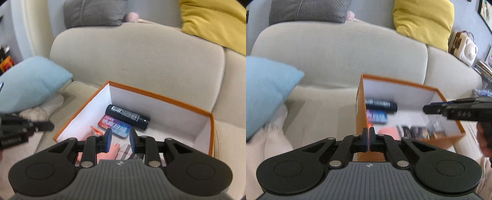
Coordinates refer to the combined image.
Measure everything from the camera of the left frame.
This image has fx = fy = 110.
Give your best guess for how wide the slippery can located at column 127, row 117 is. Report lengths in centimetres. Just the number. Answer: 3.6
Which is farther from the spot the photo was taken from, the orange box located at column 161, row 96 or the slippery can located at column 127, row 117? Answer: slippery can
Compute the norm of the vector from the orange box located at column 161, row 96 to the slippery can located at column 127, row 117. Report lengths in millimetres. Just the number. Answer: 115
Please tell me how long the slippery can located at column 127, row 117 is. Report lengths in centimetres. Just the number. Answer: 13.2
